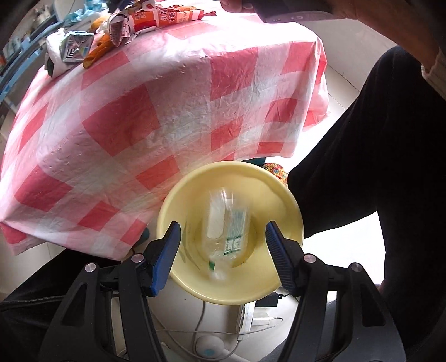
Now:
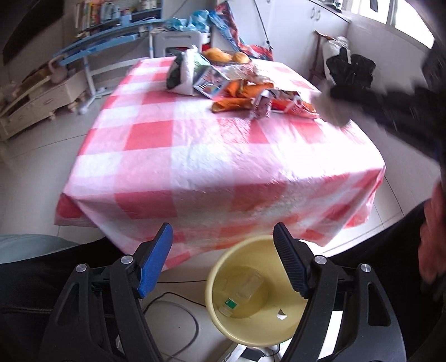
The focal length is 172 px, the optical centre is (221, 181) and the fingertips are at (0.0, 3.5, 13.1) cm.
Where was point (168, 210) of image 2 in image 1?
[57, 184]
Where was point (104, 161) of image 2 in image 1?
[8, 175]
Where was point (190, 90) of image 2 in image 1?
[63, 66]
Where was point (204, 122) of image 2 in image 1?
[71, 84]
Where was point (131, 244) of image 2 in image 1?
[71, 238]
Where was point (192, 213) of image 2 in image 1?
[81, 177]
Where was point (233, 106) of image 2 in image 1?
[102, 51]
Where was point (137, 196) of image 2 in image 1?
[24, 187]
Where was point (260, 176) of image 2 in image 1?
[107, 97]
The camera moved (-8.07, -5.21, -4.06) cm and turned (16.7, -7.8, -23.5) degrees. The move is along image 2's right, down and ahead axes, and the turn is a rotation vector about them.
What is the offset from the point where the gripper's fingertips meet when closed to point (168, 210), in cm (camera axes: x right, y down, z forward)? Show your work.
Match in image 1: (57, 184)
Lens distortion: too large to triangulate
Depth by eye ≈ 16.2 cm
Right of the camera ≈ -5.3 cm
Down from the camera ≈ 2.9 cm
Offset = (right, down, depth) - fingertips = (-5.3, 2.9, 16.2) - (0.0, 3.5, 13.1) = (-5.3, -0.6, 3.1) cm
If I closed now, would that point be between the fingertips? no
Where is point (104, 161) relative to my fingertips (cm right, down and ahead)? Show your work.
Match in image 1: (8, 175)
Lens distortion: too large to triangulate
Depth by eye ≈ 15.1 cm
Right of the camera ≈ -12.5 cm
Down from the camera ≈ -2.0 cm
Offset = (right, down, depth) - fingertips = (-12.5, -2.0, 15.1) - (0.0, 3.5, 13.1) = (-12.5, -5.5, 2.0) cm
If I closed now, would that point be between the fingertips? no
